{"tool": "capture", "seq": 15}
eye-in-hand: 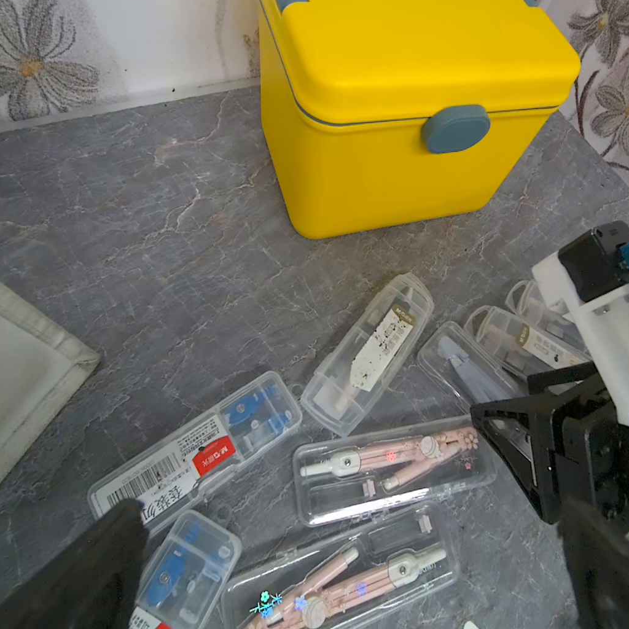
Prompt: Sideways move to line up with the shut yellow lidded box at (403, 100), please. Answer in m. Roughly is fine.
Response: Estimate: 0.03 m right.

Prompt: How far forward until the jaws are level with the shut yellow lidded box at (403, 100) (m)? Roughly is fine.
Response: 0.21 m from the fingertips.

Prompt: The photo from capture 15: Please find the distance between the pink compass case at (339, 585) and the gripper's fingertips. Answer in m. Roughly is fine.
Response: Estimated at 0.18 m.

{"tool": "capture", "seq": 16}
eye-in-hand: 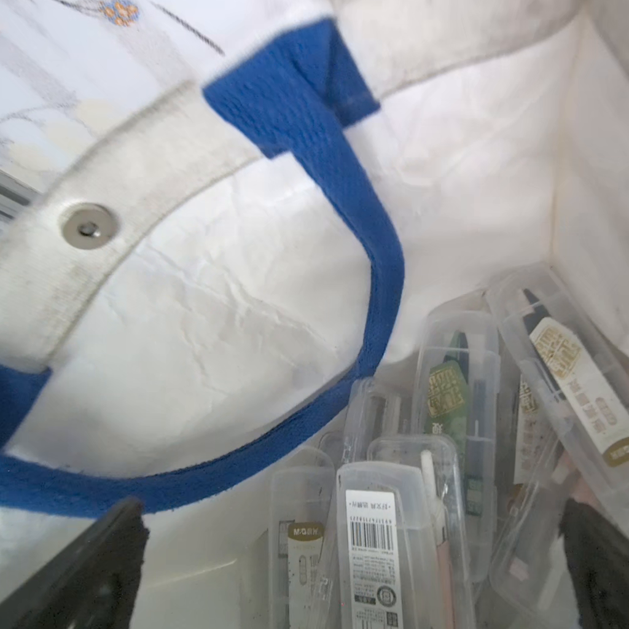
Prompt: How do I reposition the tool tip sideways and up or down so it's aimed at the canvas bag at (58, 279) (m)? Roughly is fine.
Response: Adjust 0.09 m left and 0.03 m up.

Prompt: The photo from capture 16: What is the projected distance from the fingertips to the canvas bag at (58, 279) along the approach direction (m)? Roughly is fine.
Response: 0.06 m ahead.

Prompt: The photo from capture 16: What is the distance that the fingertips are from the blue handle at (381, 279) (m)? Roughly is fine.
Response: I estimate 0.11 m.

